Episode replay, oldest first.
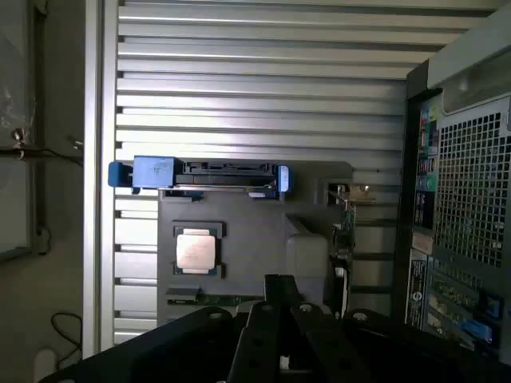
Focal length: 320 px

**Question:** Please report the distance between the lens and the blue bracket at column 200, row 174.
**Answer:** 0.204 m

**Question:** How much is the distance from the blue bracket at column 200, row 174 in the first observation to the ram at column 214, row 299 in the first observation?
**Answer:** 0.198 m

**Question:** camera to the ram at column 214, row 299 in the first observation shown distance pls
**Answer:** 0.353 m

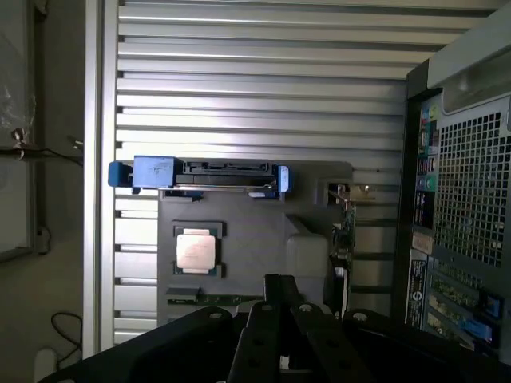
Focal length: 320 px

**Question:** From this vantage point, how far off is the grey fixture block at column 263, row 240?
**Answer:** 0.354 m

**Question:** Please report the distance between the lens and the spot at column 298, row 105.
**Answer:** 0.356 m

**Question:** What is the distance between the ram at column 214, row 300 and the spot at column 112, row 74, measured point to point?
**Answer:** 0.285 m

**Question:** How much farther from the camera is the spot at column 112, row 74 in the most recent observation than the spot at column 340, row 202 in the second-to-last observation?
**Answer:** 0.070 m

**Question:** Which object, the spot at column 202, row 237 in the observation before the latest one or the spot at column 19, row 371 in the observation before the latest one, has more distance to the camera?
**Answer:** the spot at column 19, row 371 in the observation before the latest one

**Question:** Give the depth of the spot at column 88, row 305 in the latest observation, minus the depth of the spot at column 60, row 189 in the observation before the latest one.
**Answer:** -0.867 m

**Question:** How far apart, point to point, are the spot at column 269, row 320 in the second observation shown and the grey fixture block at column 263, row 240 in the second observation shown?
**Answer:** 0.256 m

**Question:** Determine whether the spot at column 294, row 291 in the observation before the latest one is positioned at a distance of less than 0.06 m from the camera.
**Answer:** nope

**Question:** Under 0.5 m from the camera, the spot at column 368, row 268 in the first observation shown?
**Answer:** yep

